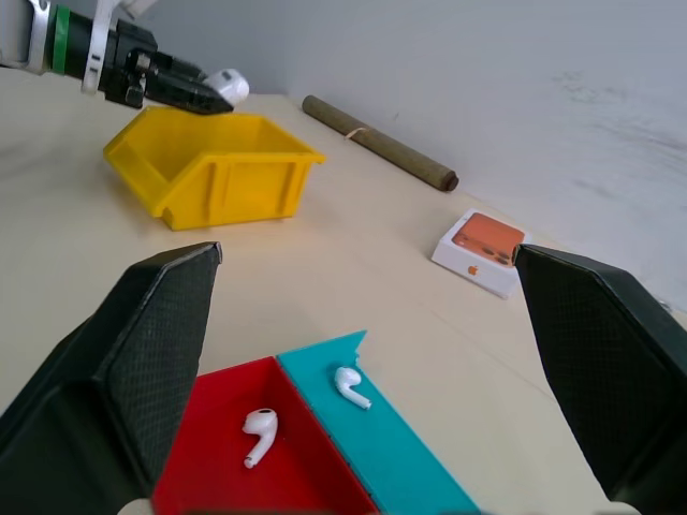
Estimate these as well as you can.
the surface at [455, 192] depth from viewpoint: 32 in
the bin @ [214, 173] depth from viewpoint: 15 in
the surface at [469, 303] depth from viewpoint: 18 in
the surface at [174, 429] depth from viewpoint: 3 in
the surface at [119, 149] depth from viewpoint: 16 in
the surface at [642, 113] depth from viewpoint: 25 in
